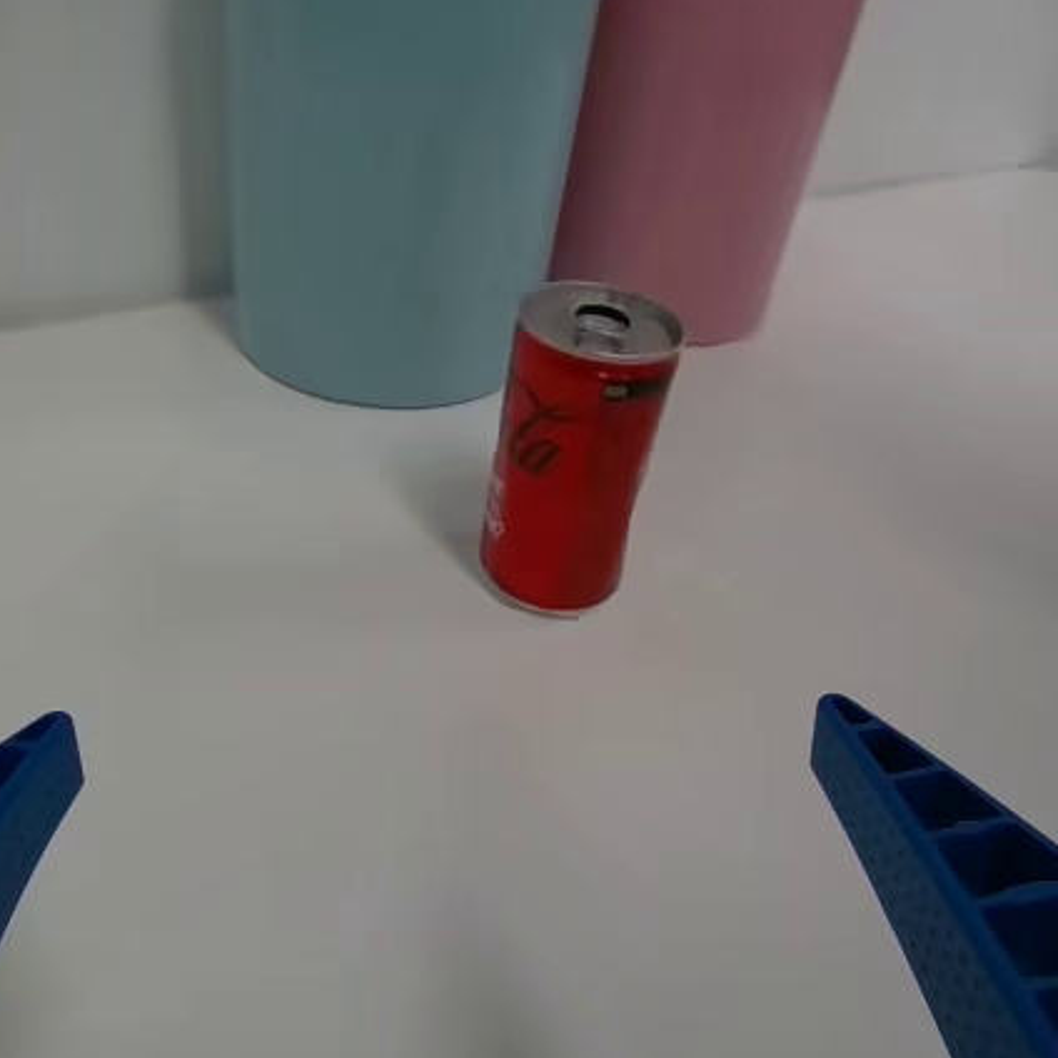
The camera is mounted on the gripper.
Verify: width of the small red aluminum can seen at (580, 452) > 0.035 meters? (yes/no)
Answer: yes
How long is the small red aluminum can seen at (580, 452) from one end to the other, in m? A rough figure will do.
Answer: 0.11
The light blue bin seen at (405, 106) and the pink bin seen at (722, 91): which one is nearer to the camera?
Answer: light blue bin
